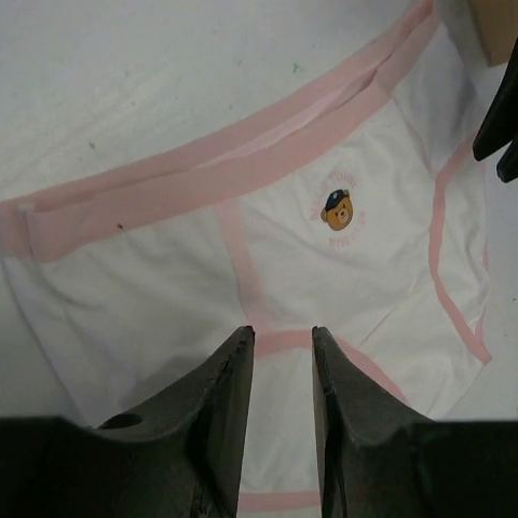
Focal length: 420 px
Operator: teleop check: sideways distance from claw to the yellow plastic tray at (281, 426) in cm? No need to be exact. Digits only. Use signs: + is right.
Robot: no yellow plastic tray visible
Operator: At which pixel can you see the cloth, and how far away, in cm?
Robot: (311, 260), 21cm
